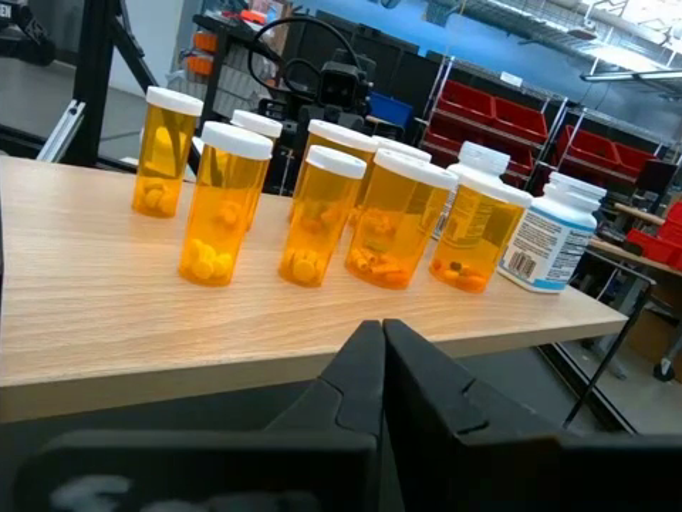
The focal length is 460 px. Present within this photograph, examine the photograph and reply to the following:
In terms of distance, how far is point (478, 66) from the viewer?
4006 millimetres

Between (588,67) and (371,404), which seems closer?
(371,404)

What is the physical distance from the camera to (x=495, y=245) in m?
0.279

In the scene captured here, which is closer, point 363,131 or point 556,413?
point 556,413

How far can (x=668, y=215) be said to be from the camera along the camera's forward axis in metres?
2.594

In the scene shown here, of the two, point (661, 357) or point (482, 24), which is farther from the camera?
point (482, 24)

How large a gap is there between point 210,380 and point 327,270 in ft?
0.372

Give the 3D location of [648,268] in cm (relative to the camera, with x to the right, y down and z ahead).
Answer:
(185.7, 7.3, 279.2)

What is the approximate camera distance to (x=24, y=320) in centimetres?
13.2

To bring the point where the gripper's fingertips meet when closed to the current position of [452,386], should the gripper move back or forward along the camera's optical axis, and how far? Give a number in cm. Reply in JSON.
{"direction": "back", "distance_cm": 3.8}

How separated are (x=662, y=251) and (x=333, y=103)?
2.659 m

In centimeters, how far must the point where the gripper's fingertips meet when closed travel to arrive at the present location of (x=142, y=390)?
7.1

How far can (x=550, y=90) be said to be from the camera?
4.076m

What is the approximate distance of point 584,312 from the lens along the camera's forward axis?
333mm

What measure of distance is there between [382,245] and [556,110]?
14.456 feet

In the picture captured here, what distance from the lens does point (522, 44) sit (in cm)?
398.3

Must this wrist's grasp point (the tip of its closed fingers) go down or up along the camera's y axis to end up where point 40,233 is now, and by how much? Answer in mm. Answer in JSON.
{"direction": "up", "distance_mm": 28}

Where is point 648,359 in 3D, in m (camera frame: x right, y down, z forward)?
(2.082, 0.698, 3.124)

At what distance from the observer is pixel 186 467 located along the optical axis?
0.116 feet

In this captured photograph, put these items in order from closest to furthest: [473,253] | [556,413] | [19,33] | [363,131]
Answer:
1. [473,253]
2. [556,413]
3. [363,131]
4. [19,33]

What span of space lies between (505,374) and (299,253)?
0.398 m

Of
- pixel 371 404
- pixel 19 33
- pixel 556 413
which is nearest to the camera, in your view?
pixel 371 404

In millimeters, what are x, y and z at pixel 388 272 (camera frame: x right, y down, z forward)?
(25, 9, 247)

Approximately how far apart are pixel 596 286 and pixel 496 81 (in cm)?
188.1

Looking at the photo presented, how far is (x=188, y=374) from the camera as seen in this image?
13.7 cm

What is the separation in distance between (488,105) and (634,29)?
1542 mm

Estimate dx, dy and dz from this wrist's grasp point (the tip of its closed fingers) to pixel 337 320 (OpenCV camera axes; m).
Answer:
(-0.010, 0.008, 0.087)
